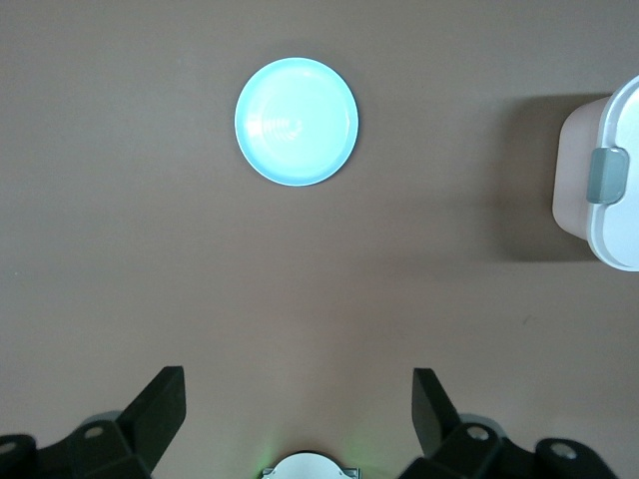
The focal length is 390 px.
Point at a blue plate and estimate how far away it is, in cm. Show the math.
Pixel: (296, 112)
Opposite edges: (296, 58), (296, 186)
Apparent size = 186 - 58 = 128 px
Physical size: about 18.6 cm
Distance = focal length * physical size / apparent size = 390 * 18.6 / 128 = 56.7 cm
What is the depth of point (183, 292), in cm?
66.7
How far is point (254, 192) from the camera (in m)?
0.623
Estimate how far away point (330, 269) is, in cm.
64.8
